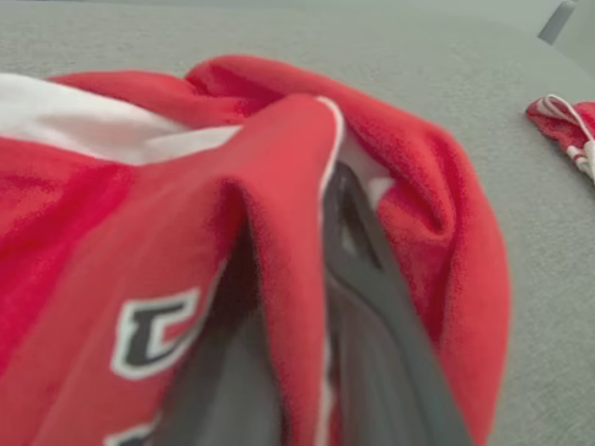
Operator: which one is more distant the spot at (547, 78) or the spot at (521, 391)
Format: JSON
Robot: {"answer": "spot at (547, 78)"}
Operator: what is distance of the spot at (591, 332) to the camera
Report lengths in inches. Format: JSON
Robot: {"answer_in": 12.5}
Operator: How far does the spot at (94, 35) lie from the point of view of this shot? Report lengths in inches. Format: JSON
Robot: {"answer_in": 12.9}
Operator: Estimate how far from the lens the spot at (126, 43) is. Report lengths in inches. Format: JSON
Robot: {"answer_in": 13.0}
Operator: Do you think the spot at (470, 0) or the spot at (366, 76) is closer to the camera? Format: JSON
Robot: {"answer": "spot at (366, 76)"}
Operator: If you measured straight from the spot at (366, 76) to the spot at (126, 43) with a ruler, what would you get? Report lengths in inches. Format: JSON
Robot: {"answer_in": 6.3}
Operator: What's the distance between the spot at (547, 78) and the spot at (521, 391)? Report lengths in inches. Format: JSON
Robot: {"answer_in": 12.8}
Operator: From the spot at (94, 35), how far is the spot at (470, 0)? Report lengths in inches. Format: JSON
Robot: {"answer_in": 29.5}
